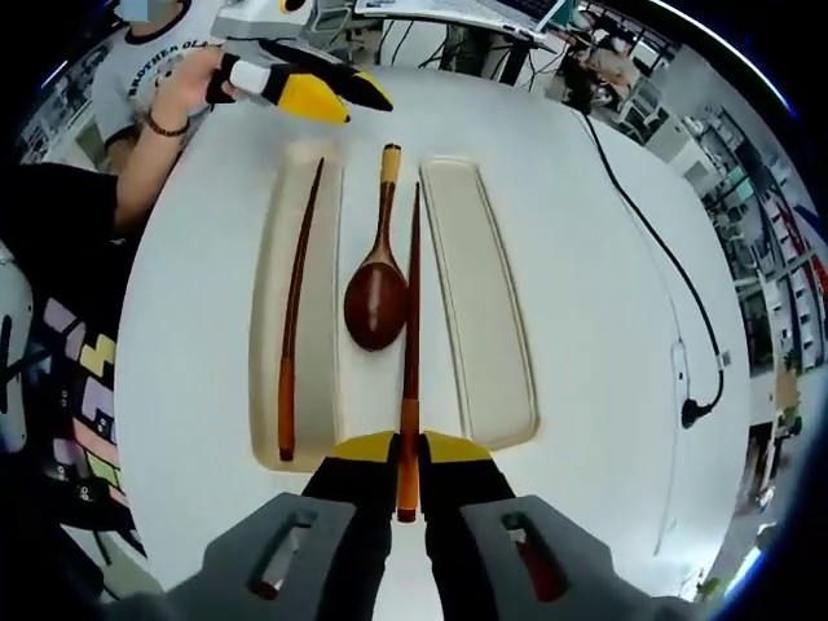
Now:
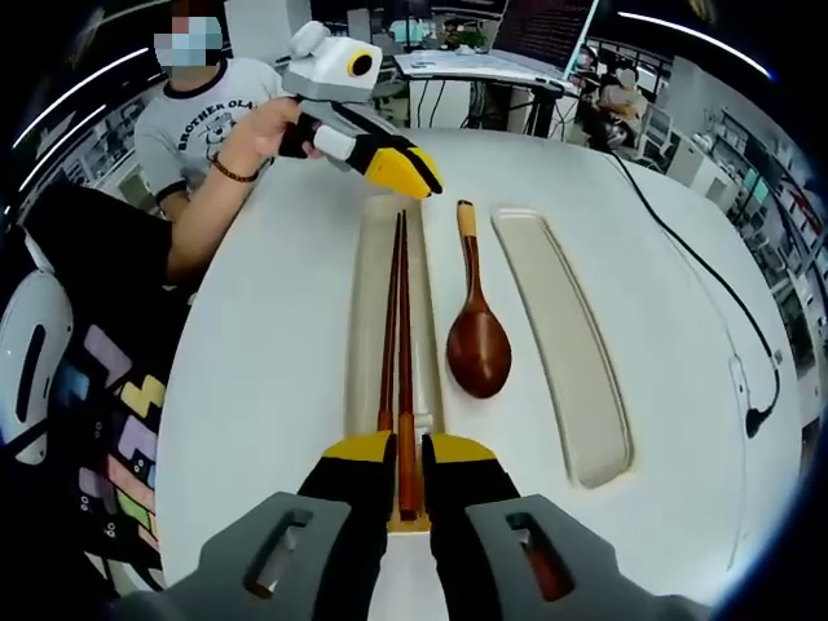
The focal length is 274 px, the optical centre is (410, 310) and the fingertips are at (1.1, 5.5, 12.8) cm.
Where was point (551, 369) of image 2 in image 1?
[456, 329]
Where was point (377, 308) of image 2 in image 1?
[286, 255]
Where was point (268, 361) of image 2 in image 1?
[192, 312]
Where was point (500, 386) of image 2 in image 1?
[390, 339]
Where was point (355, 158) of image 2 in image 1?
[269, 89]
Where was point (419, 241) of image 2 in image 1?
[337, 185]
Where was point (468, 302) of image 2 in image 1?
[374, 250]
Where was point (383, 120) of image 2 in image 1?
[325, 52]
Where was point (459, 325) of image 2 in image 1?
[361, 273]
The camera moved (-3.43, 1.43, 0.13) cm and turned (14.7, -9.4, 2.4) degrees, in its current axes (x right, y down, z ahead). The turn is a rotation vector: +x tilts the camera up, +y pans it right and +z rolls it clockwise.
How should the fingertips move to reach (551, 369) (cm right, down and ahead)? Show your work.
Match in image 1: (456, 329)
Lens distortion: too large to triangulate
Depth: about 16.0 cm
Right of the camera: about 9.3 cm
Down from the camera: about 3.9 cm
Offset = (right, down, depth) - fingertips = (9.3, 3.9, 16.0) - (1.1, 5.5, 12.8) = (8.2, -1.6, 3.2) cm
Between the fingers? no
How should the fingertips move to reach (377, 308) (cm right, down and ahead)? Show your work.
Match in image 1: (286, 255)
Lens distortion: too large to triangulate
Depth: about 18.9 cm
Right of the camera = (x - centre x) * depth / focal length = (377 - 410) * 18.9 / 274 = -2.3 cm
Down from the camera = (y - centre y) * depth / focal length = (308 - 310) * 18.9 / 274 = -0.1 cm
Offset = (right, down, depth) - fingertips = (-2.3, -0.1, 18.9) - (1.1, 5.5, 12.8) = (-3.4, -5.6, 6.1) cm
Between the fingers? no
